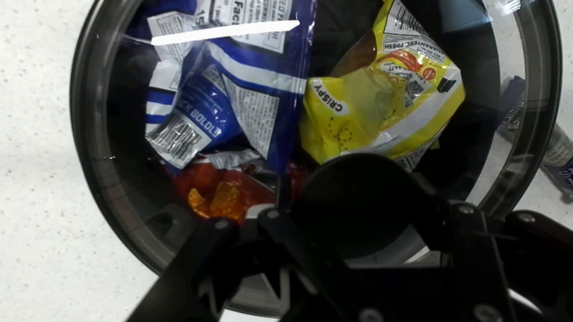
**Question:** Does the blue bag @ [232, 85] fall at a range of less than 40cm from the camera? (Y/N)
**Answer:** Y

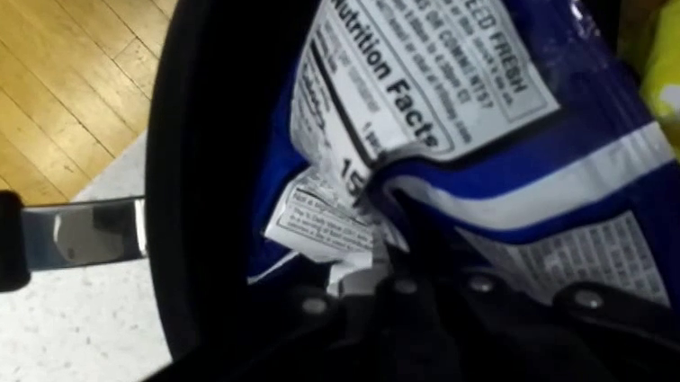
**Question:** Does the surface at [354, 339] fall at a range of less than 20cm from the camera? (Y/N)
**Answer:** Y

